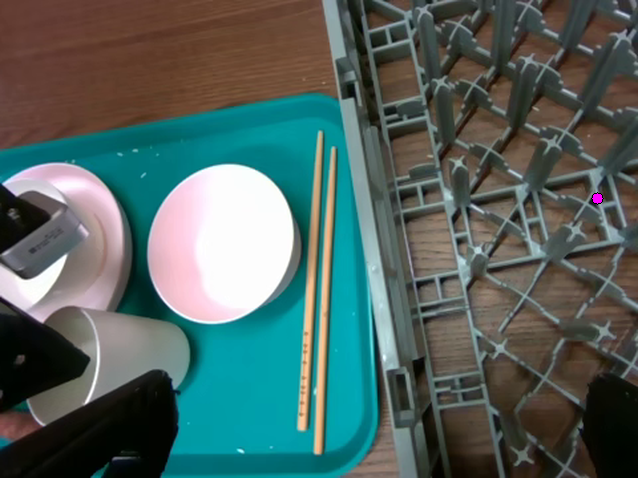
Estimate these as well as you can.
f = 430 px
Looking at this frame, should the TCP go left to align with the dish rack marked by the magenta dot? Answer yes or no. no
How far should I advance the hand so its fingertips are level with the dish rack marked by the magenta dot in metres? approximately 0.215 m
